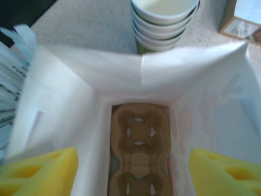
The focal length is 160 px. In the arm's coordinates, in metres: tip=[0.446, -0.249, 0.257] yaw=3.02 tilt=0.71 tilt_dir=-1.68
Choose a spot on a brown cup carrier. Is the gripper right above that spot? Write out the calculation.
Brown cup carrier: pixel (140, 142)
Where the gripper would land: (134, 142)
Gap right in the picture: about 0.012 m
Gap up in the picture: about -0.001 m
Picture right, in the arm's axes = (cos(yaw), sin(yaw)) = (cos(3.02), sin(3.02)) = (-0.993, 0.121)
Picture up, in the arm's axes = (-sin(yaw), cos(yaw)) = (-0.121, -0.993)
Move = gap right * picture right + gap up * picture up = 0.012 * (-0.993, 0.121) + (-0.001) * (-0.121, -0.993) = (-0.012, 0.002) m
Target = tip + move = (0.446, -0.249) + (-0.012, 0.002) = (0.434, -0.247) m
Distance to move = sqrt((-0.012)^2 + 0.002^2) = 0.012 m
Lined up (within 0.02 m)? 0.012 < 0.02, so yes
